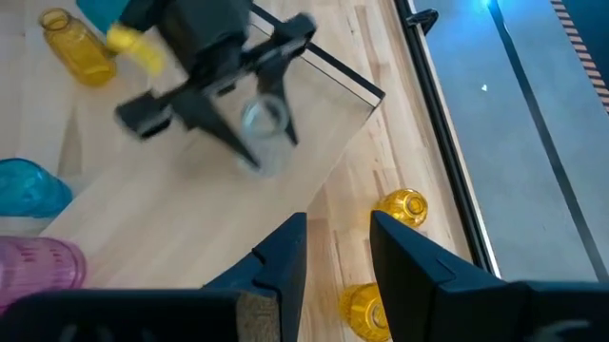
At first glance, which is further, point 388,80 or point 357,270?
point 388,80

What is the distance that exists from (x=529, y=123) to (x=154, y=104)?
2.03 metres

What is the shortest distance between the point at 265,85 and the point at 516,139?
1.84 meters

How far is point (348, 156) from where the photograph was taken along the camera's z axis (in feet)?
1.76

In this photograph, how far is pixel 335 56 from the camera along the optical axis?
0.59 metres

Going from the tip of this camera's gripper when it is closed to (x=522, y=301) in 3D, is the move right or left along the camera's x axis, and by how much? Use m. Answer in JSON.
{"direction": "right", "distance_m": 0.016}

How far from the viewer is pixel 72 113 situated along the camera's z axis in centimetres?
47.0

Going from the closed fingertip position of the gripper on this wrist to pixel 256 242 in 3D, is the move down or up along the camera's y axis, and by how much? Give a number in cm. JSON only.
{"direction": "down", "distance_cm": 5.7}

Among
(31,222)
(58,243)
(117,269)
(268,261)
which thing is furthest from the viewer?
(31,222)

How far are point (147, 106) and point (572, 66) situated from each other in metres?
2.52

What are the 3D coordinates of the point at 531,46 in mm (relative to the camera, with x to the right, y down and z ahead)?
(1382, -787, 1921)

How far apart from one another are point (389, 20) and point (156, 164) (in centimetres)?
54.7

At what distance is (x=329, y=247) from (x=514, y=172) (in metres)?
1.55

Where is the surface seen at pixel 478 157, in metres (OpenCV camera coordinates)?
(0.874, -0.073, 1.611)

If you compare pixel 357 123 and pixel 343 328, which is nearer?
pixel 357 123

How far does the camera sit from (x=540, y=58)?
190.1 cm

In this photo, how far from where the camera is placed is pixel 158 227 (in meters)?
0.31

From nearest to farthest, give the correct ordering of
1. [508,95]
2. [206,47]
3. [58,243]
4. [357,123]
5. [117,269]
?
[206,47] → [58,243] → [117,269] → [357,123] → [508,95]

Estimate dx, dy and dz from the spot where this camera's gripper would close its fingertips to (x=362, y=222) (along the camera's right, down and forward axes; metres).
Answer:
(0.073, 0.066, 0.397)

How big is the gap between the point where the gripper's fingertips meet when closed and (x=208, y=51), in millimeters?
181

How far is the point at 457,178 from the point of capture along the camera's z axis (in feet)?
1.79

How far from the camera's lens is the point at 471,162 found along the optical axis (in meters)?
1.59

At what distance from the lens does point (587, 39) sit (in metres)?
2.02

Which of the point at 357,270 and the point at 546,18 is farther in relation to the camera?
the point at 546,18

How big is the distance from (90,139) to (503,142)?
1835 millimetres

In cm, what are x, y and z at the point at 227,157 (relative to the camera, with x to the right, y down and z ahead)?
(-9.3, -1.6, 34.7)

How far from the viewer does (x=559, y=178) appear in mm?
1669
